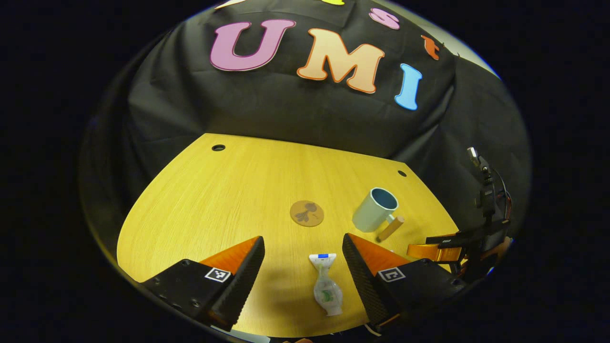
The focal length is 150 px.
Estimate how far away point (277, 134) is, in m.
0.623
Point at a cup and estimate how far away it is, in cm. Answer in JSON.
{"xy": [375, 209], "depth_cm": 28.4}
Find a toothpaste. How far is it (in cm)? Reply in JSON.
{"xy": [325, 286], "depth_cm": 19.2}
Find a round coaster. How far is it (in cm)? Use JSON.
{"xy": [307, 213], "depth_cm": 34.8}
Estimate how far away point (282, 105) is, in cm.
53.3
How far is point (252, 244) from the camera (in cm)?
11.7
